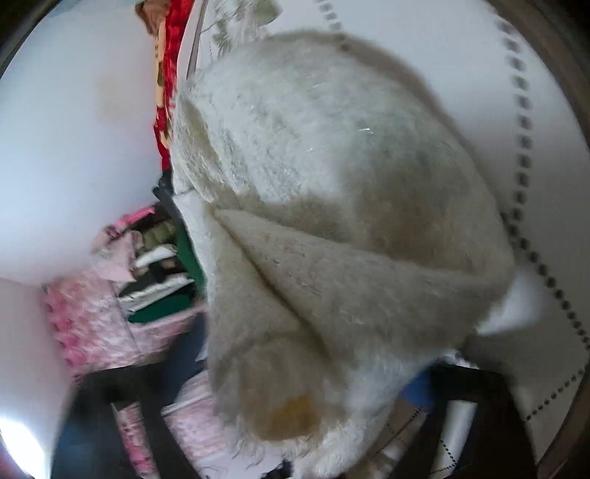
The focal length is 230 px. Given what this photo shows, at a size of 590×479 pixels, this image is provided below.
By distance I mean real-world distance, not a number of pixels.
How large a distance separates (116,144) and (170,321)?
4.598ft

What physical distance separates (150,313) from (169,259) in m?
0.497

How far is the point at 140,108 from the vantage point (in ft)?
2.349

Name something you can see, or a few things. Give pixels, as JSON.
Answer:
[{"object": "sweater", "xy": [332, 221]}]

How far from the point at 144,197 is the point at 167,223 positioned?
287 millimetres

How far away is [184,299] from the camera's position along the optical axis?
160.4 centimetres

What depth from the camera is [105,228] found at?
1.378 m

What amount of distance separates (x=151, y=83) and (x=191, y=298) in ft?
4.999

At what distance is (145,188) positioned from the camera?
1325mm

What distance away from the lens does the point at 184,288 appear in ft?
5.331

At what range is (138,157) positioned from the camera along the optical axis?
1.011 meters

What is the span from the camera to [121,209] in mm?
1336

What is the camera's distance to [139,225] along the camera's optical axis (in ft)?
4.928

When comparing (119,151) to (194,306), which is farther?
(194,306)

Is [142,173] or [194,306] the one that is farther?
[194,306]

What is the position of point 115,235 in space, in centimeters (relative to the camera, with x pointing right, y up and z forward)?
(-151.8, 10.2, 143.1)

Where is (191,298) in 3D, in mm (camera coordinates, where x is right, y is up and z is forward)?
(-850, -402, 1639)
